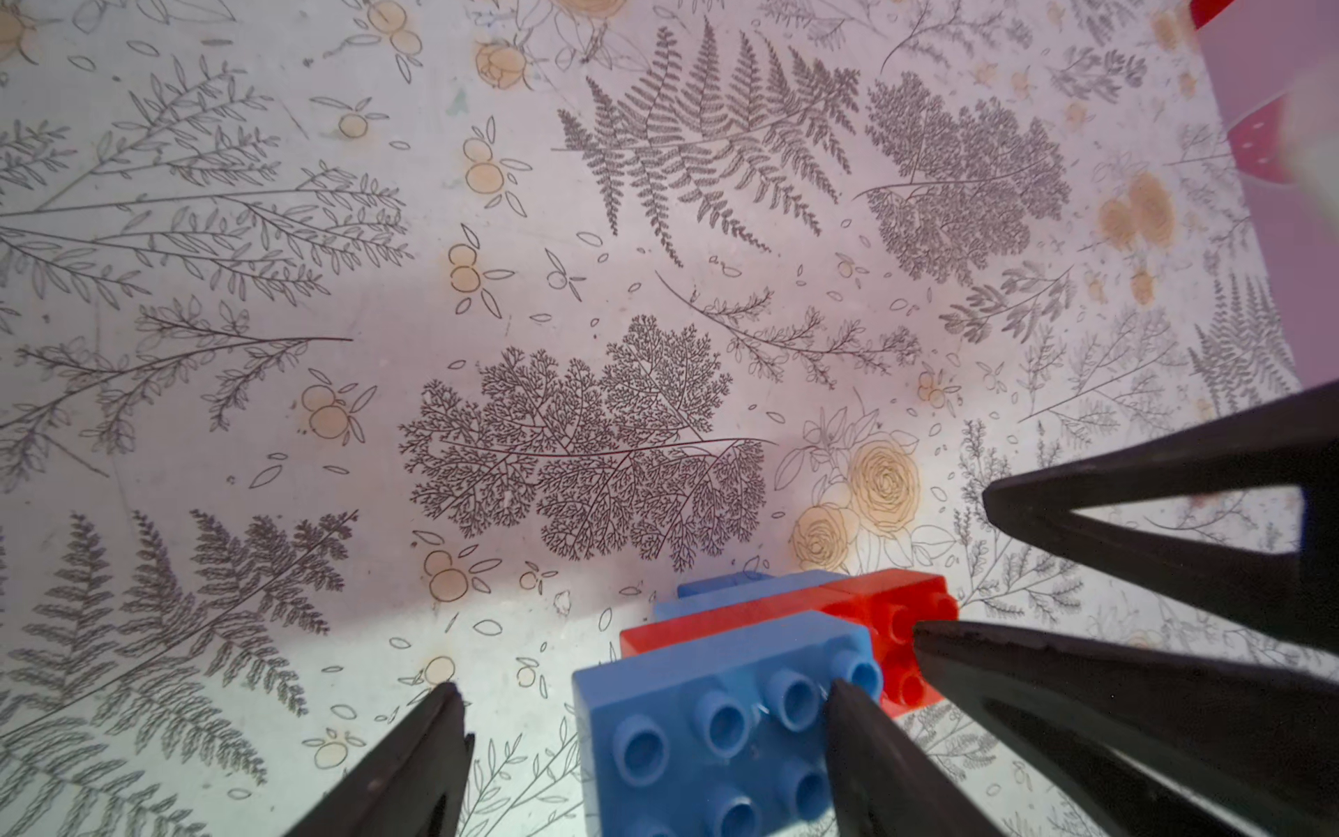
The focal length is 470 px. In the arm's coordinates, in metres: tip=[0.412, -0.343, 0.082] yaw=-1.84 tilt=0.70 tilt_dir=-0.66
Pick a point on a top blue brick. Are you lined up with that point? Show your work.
Top blue brick: pixel (723, 723)
Going straight down, the gripper lands at: (652, 699)
Error right in the image ≈ 0.008 m
Error up in the image ≈ 0.001 m
Image right, in the arm's axes = (cos(yaw), sin(yaw)) = (cos(-1.84), sin(-1.84)) = (-0.266, -0.964)
Image up, in the arm's axes = (-sin(yaw), cos(yaw)) = (0.964, -0.266)
Move = error right × image right + error up × image up = 0.008 × (-0.266, -0.964) + 0.001 × (0.964, -0.266) = (-0.001, -0.008) m
Goal = tip + move = (0.412, -0.343) + (-0.001, -0.008) = (0.411, -0.351) m
Distance to move = √((-0.001)² + (-0.008)²) = 0.008 m
Lined up (within 0.02 m)? 0.008 < 0.02, so yes
